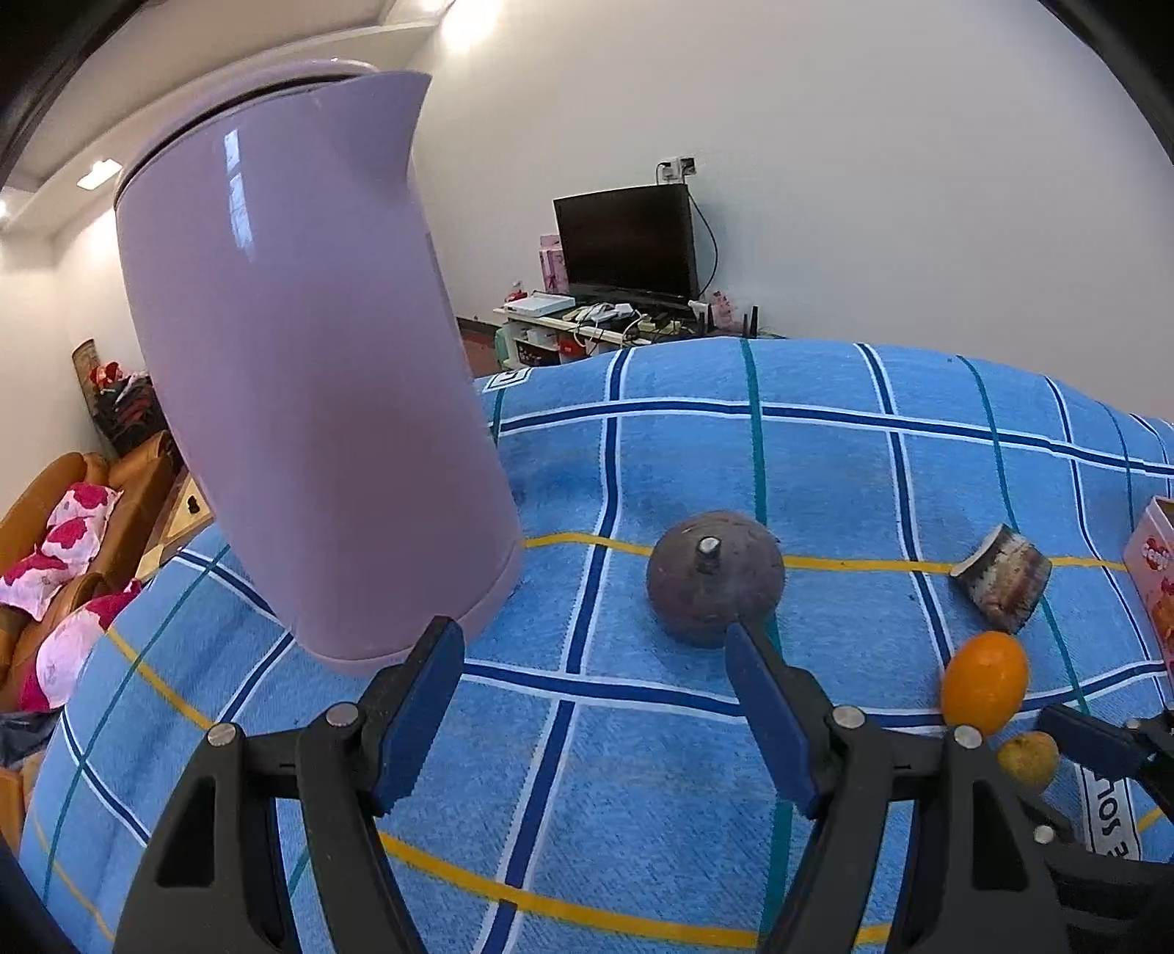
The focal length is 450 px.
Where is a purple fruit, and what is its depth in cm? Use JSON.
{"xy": [715, 571], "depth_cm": 13.8}
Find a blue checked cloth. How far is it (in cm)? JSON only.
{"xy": [593, 803], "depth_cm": 11.9}
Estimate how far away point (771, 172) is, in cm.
107.4
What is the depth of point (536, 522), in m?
0.24
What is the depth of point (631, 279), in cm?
166.4
